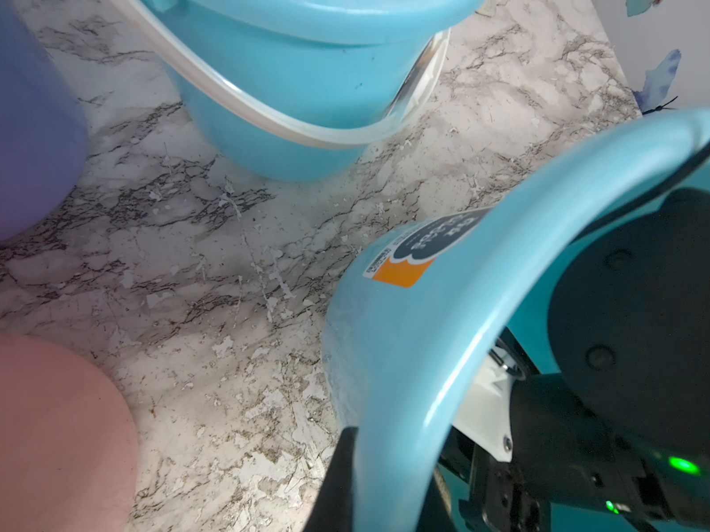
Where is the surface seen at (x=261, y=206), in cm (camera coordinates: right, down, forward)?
(-7.9, -4.7, 26.2)

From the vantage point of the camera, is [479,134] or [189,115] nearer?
[189,115]

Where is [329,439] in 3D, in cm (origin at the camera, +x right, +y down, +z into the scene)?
(-1.9, 13.0, 23.9)

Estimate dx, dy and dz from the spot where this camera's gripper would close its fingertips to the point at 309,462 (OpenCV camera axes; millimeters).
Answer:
(-40, 92, 139)

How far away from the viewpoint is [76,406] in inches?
7.90

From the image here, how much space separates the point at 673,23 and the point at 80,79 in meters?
0.725

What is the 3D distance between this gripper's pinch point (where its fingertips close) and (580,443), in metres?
0.096

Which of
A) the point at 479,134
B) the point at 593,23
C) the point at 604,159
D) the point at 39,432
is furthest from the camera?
the point at 593,23

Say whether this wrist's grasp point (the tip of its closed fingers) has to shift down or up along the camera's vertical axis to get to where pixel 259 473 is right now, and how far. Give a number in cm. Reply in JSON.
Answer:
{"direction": "down", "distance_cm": 9.3}

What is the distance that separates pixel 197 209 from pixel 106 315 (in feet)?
0.309

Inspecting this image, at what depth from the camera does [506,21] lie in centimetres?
38.3

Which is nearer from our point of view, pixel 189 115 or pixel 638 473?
pixel 638 473

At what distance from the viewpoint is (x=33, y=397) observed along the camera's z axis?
198 mm

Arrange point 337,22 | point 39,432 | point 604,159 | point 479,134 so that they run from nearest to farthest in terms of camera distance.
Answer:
1. point 604,159
2. point 337,22
3. point 39,432
4. point 479,134

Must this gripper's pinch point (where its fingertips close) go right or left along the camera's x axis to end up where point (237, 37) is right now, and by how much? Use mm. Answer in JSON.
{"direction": "left", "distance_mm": 49}

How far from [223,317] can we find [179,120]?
159 millimetres

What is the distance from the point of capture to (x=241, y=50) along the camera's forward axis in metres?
0.121

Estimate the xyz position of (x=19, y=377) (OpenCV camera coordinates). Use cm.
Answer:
(-20.9, 6.5, 19.8)

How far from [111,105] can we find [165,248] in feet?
0.382

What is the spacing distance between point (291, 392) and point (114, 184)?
202 mm

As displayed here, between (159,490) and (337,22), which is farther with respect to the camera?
(159,490)

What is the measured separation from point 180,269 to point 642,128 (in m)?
0.266

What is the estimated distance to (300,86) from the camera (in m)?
0.137

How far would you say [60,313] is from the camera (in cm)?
21.6

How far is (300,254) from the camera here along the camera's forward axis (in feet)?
0.860

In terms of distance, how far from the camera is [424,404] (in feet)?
0.184

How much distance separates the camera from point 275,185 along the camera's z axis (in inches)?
10.57
